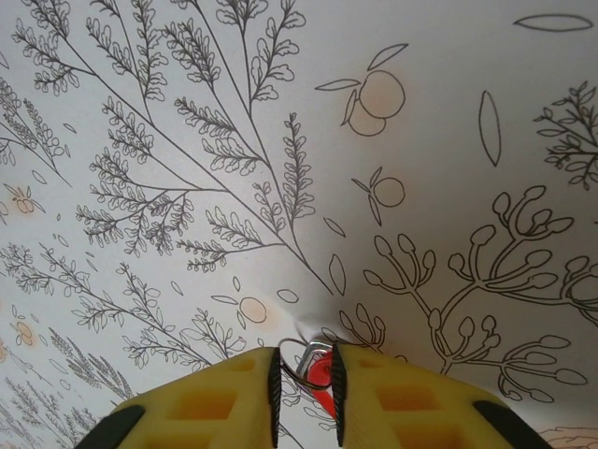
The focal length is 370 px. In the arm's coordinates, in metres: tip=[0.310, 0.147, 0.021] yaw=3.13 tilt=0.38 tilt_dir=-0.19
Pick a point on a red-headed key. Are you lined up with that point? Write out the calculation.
Red-headed key: pixel (320, 371)
Spot straight below the gripper: (320, 336)
Offset right in the image ≈ 0.000 m
Offset up in the image ≈ -0.011 m
Image right, in the arm's axes = (cos(yaw), sin(yaw)) = (cos(3.13), sin(3.13)) = (-1.000, 0.012)
Image up, in the arm's axes = (-sin(yaw), cos(yaw)) = (-0.012, -1.000)
Move = offset right × image right + offset up × image up = 0.000 × (-1.000, 0.012) + (-0.011) × (-0.012, -1.000) = (0.000, 0.011) m
Target = tip + move = (0.310, 0.147) + (0.000, 0.011) = (0.310, 0.158) m
Length of the move = √(0.000² + 0.011²) = 0.011 m
Lined up (within 0.02 m)? 0.011 < 0.02, so yes
